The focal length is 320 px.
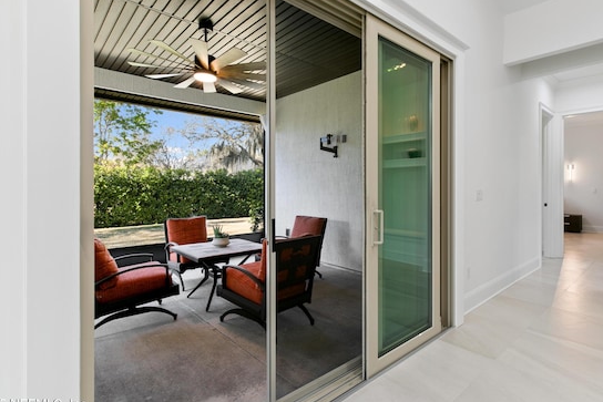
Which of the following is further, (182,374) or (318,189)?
(318,189)

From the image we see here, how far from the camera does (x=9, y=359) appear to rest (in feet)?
3.61

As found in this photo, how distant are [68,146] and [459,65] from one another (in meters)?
2.93

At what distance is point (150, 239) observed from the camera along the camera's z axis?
5.32 m

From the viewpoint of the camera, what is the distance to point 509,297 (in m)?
3.42

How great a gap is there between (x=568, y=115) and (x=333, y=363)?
5569mm

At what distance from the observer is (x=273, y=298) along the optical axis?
1.85 metres

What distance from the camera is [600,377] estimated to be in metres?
2.00

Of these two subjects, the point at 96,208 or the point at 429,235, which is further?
the point at 96,208

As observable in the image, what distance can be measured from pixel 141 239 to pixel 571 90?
7258mm

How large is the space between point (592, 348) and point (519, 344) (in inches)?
20.8

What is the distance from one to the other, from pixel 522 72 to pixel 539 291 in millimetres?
2635

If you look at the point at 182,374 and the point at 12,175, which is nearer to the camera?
the point at 12,175

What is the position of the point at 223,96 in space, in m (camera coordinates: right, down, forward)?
(-1.35, -1.83, 5.63)

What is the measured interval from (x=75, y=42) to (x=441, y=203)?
2678mm

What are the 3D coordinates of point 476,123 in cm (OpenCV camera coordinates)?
(174, -77, 306)

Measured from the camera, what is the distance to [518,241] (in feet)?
12.9

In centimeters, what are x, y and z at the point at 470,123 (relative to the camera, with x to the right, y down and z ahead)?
(163, -75, 298)

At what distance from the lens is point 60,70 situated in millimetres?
1031

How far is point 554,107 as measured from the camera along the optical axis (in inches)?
197

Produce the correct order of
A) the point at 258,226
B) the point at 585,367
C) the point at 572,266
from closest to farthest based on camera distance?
1. the point at 585,367
2. the point at 572,266
3. the point at 258,226

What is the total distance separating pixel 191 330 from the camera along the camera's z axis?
9.72 ft

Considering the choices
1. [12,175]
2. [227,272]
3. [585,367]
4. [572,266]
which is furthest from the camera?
[572,266]
